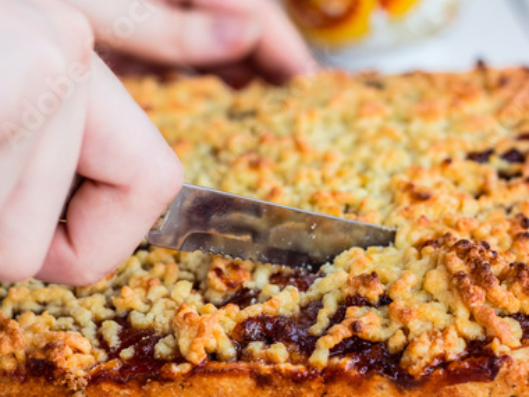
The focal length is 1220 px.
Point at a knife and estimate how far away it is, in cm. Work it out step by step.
Pixel: (259, 229)
Edge pixels: (159, 220), (390, 243)
Size in the image = √((390 - 159)² + (243 - 220)²) = 232 px
Actual size ≈ 7.8 cm
Depth = focal length · actual size / size in the image = 1220 · 7.8 / 232 = 41.0 cm
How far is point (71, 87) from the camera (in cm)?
33.2
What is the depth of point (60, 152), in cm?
33.8
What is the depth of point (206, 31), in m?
0.568
